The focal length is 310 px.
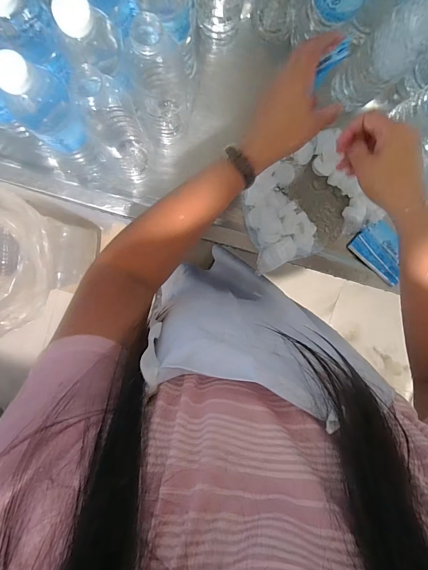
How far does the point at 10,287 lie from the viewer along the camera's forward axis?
921 mm

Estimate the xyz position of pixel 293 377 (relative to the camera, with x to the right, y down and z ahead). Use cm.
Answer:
(6.0, 7.0, 23.4)

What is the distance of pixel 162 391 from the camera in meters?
0.219

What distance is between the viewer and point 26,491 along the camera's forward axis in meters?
0.158

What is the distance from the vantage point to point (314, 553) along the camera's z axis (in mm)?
152

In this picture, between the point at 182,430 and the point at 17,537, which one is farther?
the point at 182,430

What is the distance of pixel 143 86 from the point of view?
42.5cm

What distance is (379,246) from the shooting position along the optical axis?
49.5 cm

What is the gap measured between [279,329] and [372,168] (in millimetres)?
196

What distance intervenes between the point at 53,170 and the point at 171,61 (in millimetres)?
232

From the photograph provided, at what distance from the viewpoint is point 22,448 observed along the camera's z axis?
17.3 cm

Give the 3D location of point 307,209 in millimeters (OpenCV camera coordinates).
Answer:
(148, -119, 489)

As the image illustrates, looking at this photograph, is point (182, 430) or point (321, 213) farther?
point (321, 213)

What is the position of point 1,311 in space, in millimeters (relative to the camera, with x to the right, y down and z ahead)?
(-665, 82, 966)

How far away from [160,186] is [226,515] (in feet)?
1.446

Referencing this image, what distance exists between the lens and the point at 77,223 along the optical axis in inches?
48.67

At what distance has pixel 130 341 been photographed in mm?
264

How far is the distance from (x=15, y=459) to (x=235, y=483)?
0.122 metres

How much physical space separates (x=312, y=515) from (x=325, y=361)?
0.131 meters

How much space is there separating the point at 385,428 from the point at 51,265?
37.22 inches

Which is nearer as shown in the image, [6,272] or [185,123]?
[185,123]

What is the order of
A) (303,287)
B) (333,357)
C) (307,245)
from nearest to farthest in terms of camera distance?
1. (333,357)
2. (307,245)
3. (303,287)

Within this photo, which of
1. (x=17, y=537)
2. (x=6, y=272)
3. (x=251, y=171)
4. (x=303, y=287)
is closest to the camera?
(x=17, y=537)
